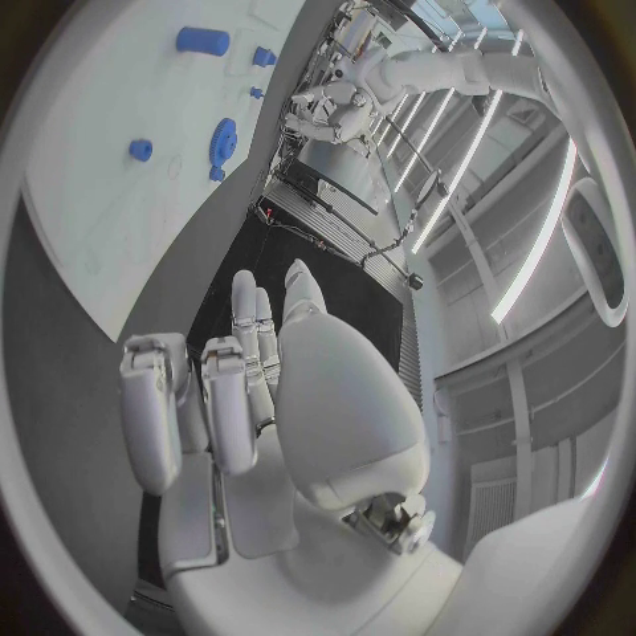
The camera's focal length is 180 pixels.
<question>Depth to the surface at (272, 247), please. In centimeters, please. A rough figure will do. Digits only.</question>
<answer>102</answer>
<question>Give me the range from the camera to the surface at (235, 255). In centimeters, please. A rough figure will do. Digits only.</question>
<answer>91</answer>
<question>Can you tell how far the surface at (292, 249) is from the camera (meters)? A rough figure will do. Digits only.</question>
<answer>1.08</answer>
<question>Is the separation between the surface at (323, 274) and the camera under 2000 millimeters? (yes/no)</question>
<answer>Yes.</answer>
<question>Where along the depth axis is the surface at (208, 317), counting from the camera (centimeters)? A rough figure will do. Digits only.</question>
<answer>79</answer>
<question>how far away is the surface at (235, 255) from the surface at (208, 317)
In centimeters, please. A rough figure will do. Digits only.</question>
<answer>31</answer>
